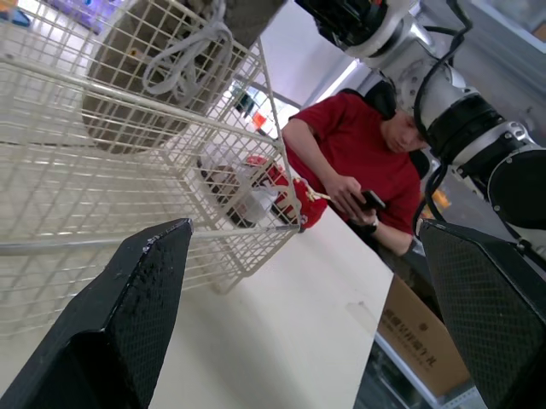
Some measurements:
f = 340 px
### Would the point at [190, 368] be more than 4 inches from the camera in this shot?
Yes.

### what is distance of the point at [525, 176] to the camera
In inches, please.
9.9

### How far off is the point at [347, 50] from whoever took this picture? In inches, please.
12.3

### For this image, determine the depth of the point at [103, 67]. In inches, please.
9.8

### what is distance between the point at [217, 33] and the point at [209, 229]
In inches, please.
8.0

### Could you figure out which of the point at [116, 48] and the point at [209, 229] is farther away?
point at [209, 229]

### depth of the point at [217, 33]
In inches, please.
9.5

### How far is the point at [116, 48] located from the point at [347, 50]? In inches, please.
7.8

